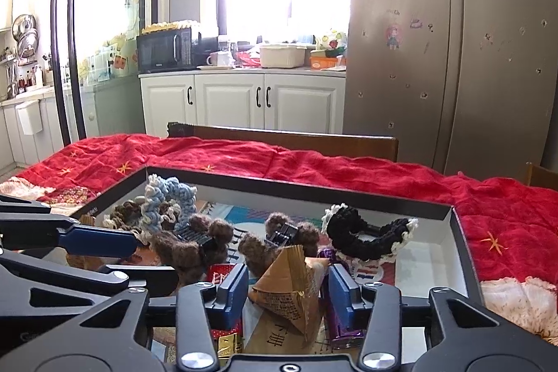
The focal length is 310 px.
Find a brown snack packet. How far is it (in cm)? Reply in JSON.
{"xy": [288, 289], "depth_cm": 16.1}
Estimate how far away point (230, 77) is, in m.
1.62
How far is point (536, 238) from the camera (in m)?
0.25
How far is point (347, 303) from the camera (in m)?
0.10
